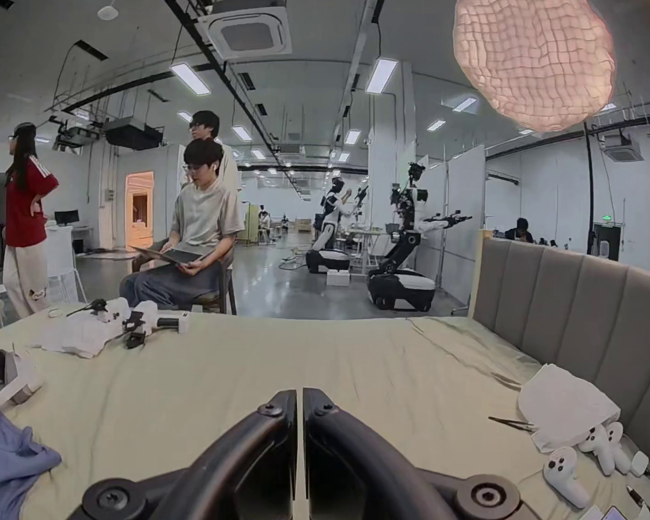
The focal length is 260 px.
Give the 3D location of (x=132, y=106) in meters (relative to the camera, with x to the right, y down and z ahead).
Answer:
(-5.003, -4.246, 4.921)

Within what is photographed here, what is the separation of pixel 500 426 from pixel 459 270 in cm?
275.0

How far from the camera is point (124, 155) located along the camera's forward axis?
563.4 centimetres

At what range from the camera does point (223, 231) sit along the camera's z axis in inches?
56.00

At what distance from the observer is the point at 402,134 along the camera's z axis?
558.2 centimetres

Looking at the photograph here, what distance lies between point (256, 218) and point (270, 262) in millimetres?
2542

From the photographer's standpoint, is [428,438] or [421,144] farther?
[421,144]

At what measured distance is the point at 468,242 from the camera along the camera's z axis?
2.65 m

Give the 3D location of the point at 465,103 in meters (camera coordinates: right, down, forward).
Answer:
(3.834, -4.246, 5.647)

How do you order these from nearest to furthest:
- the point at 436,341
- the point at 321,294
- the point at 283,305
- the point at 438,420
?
the point at 438,420 < the point at 436,341 < the point at 283,305 < the point at 321,294

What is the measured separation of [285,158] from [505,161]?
22.599 ft

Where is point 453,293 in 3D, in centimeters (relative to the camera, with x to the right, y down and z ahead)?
(158.0, 38.4, 294.8)

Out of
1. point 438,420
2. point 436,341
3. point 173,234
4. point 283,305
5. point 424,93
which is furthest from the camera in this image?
point 424,93

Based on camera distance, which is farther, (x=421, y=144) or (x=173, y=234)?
(x=421, y=144)

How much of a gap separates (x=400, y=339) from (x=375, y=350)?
13.1 centimetres

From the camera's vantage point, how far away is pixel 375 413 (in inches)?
18.16

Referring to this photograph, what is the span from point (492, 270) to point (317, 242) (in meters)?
3.50

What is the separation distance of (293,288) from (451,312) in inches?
75.84

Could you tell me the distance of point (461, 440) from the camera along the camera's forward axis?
1.204 ft

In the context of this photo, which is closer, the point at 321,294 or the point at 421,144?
the point at 321,294

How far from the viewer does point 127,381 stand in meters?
0.45

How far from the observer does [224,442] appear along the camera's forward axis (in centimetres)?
5.9

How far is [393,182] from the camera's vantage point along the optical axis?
225.73 inches
